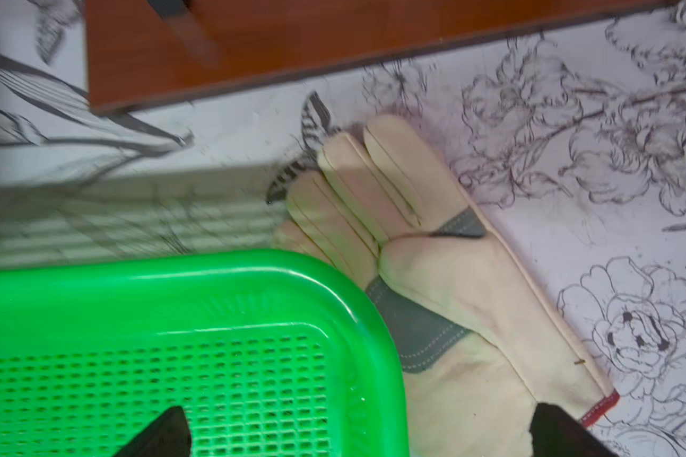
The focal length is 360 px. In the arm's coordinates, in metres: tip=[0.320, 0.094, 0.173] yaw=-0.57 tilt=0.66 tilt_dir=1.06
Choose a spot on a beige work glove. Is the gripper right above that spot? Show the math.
Beige work glove: pixel (457, 298)
Where the gripper would land: (370, 376)
Offset right in the picture ~ 0.056 m
Offset up in the picture ~ 0.033 m
Picture right, in the arm's axes = (cos(yaw), sin(yaw)) = (cos(-0.57), sin(-0.57)) = (0.842, -0.540)
Picture up, in the arm's axes = (-sin(yaw), cos(yaw)) = (0.540, 0.842)
Move = offset right * picture right + offset up * picture up = 0.056 * (0.842, -0.540) + 0.033 * (0.540, 0.842) = (0.065, -0.002) m
New position = tip + move = (0.320, 0.094) + (0.065, -0.002) = (0.385, 0.092) m
Distance to move = sqrt(0.065**2 + (-0.002)**2) = 0.065 m
Lined up (within 0.02 m)? 0.065 >= 0.02, so no
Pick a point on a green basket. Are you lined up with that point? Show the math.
Green basket: pixel (391, 381)
Where the gripper would land: (370, 376)
Offset right in the picture ~ 0.009 m
Offset up in the picture ~ -0.001 m
Picture right, in the arm's axes = (cos(yaw), sin(yaw)) = (cos(-0.57), sin(-0.57)) = (0.842, -0.540)
Picture up, in the arm's axes = (-sin(yaw), cos(yaw)) = (0.540, 0.842)
Move = offset right * picture right + offset up * picture up = 0.009 * (0.842, -0.540) + (-0.001) * (0.540, 0.842) = (0.007, -0.006) m
New position = tip + move = (0.320, 0.094) + (0.007, -0.006) = (0.327, 0.088) m
Distance to move = sqrt(0.007**2 + (-0.006)**2) = 0.009 m
Lined up (within 0.02 m)? 0.009 < 0.02, so yes
